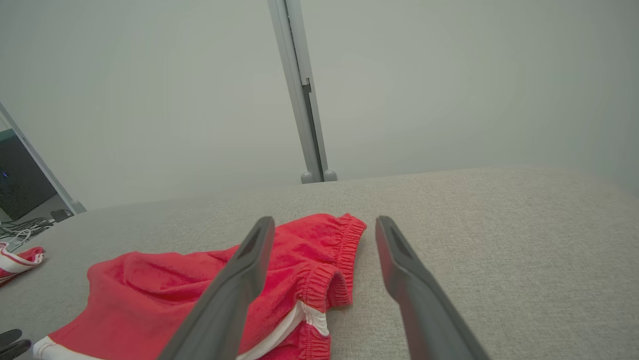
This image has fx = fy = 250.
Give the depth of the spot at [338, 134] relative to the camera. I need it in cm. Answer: 73.0
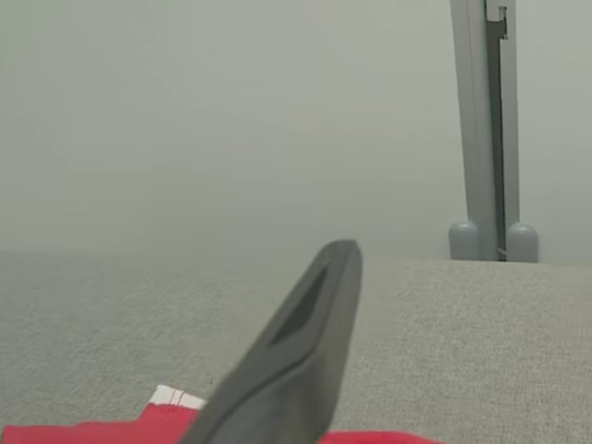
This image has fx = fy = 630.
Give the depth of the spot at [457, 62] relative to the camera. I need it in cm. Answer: 69.1
